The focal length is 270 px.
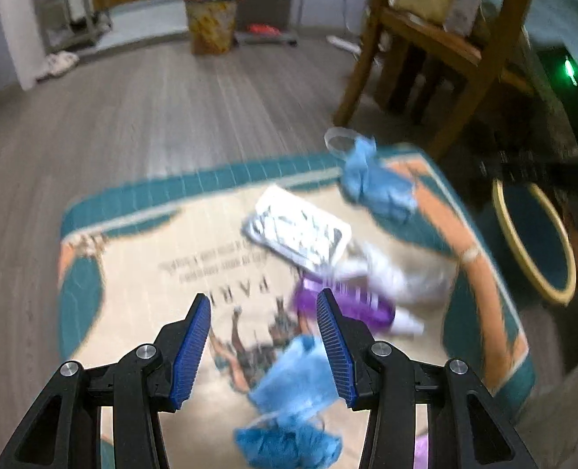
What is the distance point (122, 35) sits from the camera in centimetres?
121.6

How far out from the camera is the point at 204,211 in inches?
10.62

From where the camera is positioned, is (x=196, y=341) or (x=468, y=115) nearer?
(x=196, y=341)

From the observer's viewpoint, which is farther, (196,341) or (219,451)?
(219,451)

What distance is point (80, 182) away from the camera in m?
0.540

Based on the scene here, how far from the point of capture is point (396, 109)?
90.6cm

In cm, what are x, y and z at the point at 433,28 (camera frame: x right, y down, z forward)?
(30.7, -41.3, 37.5)

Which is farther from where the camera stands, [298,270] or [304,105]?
[304,105]

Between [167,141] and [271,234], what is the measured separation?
55.8 centimetres

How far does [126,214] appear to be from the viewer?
25.1 centimetres

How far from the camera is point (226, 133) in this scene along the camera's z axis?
69.5cm

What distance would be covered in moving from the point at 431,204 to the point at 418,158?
0.296ft

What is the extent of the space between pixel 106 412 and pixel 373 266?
267 mm

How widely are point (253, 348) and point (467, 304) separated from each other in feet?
0.794

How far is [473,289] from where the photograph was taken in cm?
27.0

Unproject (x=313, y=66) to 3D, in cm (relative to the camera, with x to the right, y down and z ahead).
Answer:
(12.3, -73.4, 102.8)

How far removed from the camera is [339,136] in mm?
757

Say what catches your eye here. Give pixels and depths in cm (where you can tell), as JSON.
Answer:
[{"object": "foil blister pack", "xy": [300, 227], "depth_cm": 27.0}, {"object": "purple bottle", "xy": [339, 301]}, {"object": "crumpled blue face mask", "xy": [290, 381], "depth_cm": 17.8}]
